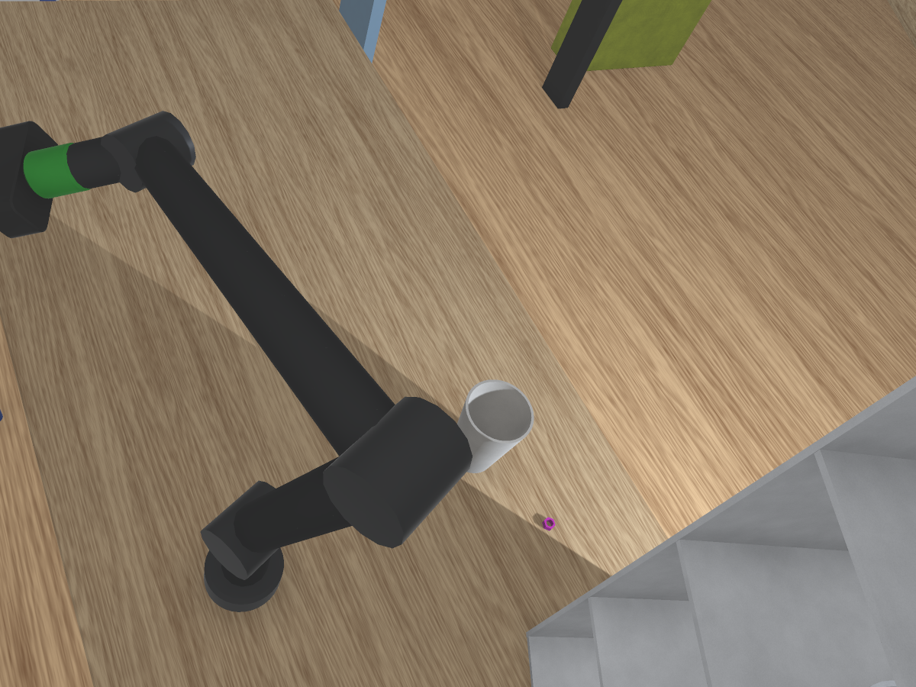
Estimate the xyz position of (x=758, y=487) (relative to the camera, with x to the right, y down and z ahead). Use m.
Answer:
(0.190, 0.091, 0.455)

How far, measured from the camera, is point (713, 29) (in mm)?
3454

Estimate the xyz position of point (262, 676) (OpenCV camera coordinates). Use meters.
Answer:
(-0.182, 0.312, 0.674)

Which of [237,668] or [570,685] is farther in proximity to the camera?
[570,685]

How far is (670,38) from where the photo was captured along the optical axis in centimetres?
297.4

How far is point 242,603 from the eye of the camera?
675 mm

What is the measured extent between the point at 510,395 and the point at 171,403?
37.8 cm

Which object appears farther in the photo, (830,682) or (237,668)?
(237,668)

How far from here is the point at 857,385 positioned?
7.600ft

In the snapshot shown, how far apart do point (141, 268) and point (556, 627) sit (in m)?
0.64

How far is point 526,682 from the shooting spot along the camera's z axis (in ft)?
2.43

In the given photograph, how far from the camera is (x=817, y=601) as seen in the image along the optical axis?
0.53 meters

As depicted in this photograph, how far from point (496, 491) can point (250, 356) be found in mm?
333

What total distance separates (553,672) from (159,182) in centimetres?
61.0

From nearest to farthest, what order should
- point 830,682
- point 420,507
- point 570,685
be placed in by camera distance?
1. point 420,507
2. point 830,682
3. point 570,685

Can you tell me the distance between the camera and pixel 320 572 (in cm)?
74.3

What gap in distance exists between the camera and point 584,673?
0.76 m

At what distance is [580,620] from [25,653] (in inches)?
42.17

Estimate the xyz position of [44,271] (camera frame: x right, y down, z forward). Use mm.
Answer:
(-483, -84, 843)

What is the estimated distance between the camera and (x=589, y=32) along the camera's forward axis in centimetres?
246.0

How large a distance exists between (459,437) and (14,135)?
1.897 feet

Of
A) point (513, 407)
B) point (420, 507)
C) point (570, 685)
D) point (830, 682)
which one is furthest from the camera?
point (513, 407)
